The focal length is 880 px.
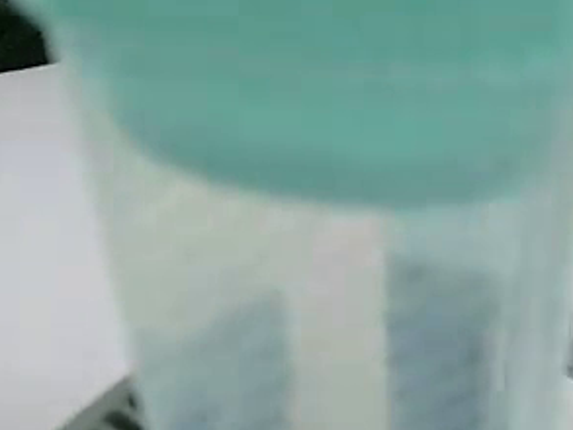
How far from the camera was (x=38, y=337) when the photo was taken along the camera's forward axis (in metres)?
0.32

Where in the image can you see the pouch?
[333, 63]

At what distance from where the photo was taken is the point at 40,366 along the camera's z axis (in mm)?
310

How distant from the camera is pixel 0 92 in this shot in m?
0.47

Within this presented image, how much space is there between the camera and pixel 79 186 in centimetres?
38.8
